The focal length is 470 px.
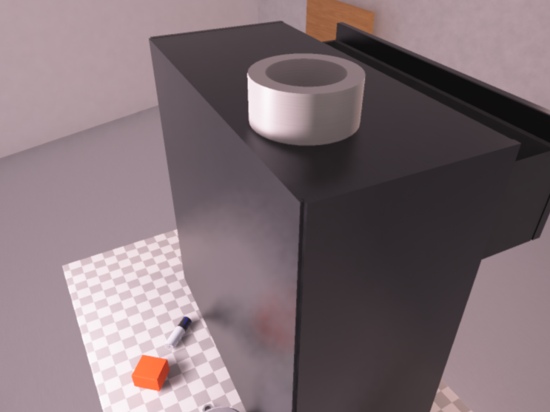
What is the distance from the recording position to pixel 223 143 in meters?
0.480

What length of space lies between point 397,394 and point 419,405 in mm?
73

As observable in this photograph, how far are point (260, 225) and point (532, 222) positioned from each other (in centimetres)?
32.2

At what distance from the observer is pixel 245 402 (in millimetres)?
717

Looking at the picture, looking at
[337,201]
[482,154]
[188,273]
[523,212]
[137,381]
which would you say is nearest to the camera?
[337,201]

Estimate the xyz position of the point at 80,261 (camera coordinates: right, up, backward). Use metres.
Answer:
(-0.420, -0.120, -1.009)

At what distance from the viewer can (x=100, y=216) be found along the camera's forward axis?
245.9cm

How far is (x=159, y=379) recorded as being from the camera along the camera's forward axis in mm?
748

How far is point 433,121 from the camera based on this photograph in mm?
457

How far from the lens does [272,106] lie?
405 mm

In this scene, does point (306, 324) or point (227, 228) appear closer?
point (306, 324)

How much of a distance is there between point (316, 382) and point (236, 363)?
9.76 inches

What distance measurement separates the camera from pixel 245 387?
68.8 centimetres

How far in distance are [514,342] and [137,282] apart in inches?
59.44

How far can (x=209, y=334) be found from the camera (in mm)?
850

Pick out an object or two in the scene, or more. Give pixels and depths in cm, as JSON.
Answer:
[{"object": "battery", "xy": [178, 333], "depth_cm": 83.1}, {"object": "block", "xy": [150, 373], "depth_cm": 74.9}]

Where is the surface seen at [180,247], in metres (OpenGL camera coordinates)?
(-0.182, -0.080, -0.909)
